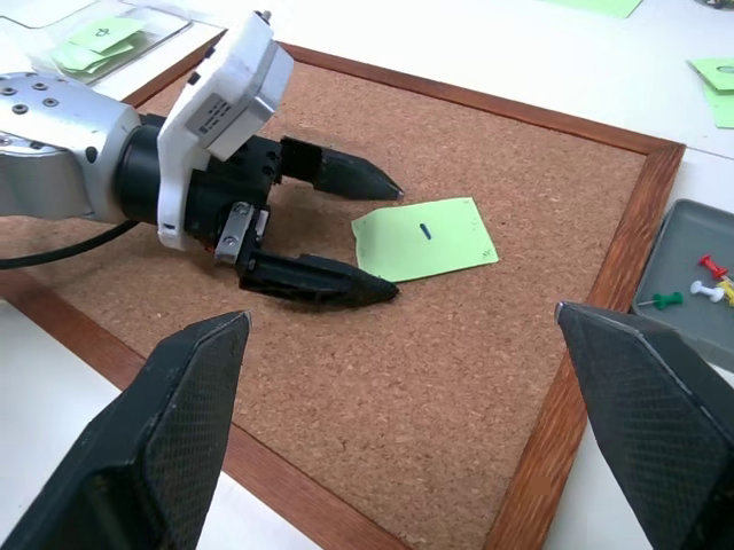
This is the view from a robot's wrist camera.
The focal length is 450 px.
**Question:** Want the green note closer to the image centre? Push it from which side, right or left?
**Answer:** Right

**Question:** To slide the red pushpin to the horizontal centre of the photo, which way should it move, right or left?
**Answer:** Left

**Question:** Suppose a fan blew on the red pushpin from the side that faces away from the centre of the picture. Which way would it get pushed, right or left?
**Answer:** Left

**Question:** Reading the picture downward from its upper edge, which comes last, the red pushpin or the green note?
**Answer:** The red pushpin

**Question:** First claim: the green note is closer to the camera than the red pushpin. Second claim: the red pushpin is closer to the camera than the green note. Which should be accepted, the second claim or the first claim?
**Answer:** The second claim

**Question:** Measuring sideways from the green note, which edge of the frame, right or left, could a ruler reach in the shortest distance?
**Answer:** Right

